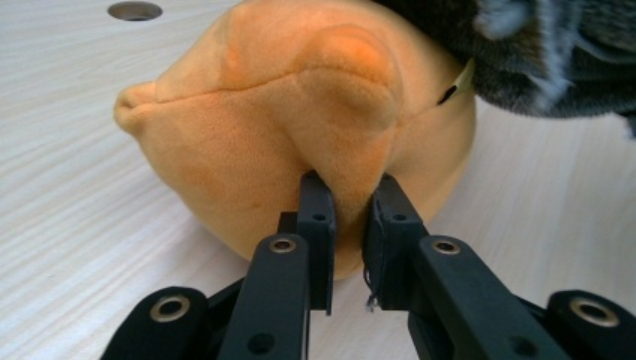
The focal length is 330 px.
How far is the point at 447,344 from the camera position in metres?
0.063

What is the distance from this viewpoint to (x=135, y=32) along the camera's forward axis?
29.7 centimetres

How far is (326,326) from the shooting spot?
0.485 ft

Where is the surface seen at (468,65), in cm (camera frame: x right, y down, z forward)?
(5.7, -4.3, 12.2)

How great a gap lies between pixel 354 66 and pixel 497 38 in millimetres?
73

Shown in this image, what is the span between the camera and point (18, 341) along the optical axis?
12.5 centimetres

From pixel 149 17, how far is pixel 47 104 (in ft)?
0.516

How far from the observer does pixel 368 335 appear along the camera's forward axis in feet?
0.485

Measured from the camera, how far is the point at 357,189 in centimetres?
9.3

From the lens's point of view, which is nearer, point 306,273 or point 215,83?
point 306,273

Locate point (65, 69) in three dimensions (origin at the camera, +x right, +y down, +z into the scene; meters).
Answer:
(-0.190, -0.083, 0.243)

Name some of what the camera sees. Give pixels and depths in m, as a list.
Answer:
- orange plush [300, 96]: 0.093 m

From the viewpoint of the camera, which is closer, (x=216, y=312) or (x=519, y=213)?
(x=216, y=312)

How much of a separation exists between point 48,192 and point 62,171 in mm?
15

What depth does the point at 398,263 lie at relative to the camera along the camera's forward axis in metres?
0.078

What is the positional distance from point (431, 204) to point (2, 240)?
0.650 feet

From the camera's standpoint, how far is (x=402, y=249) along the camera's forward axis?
0.078 metres

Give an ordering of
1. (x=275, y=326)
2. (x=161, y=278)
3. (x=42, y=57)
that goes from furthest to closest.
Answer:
1. (x=42, y=57)
2. (x=161, y=278)
3. (x=275, y=326)
